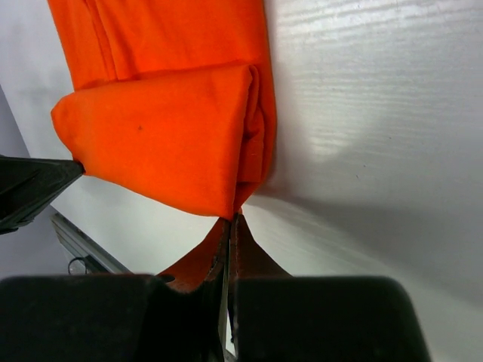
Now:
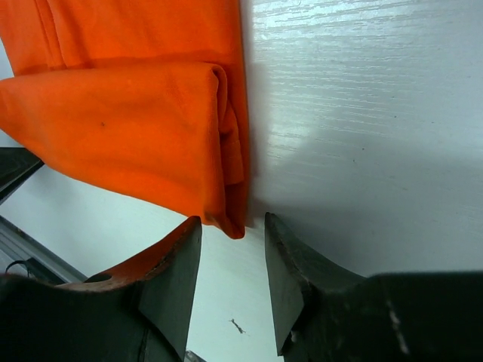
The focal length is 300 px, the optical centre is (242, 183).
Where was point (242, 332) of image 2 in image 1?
hidden
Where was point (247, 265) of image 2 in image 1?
hidden
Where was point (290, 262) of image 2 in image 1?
on the gripper
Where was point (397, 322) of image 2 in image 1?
on the gripper
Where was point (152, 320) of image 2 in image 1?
on the gripper
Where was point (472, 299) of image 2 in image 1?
on the gripper
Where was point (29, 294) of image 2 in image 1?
on the gripper
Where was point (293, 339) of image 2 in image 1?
on the gripper
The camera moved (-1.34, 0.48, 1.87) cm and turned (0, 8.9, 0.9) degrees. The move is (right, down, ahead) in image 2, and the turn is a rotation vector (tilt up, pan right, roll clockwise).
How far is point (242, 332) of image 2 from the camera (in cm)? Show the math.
Same point in image 1: hidden, so can't triangulate
Estimated depth ≈ 20.1 cm
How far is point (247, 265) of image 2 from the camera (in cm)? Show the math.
Same point in image 1: hidden, so can't triangulate
Estimated depth ≈ 17.2 cm
